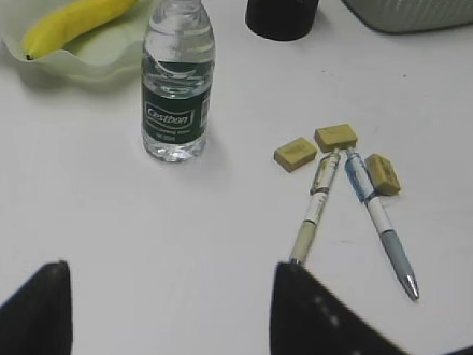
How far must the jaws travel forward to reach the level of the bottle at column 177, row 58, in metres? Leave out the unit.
0.29

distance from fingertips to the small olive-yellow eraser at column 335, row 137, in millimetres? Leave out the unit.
395

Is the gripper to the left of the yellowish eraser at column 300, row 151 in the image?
yes

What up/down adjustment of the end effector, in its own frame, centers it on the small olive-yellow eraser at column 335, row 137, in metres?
down 0.08

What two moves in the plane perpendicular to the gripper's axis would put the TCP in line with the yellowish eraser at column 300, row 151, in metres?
right 0.12; down 0.09

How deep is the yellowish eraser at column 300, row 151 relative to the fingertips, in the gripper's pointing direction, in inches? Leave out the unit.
13

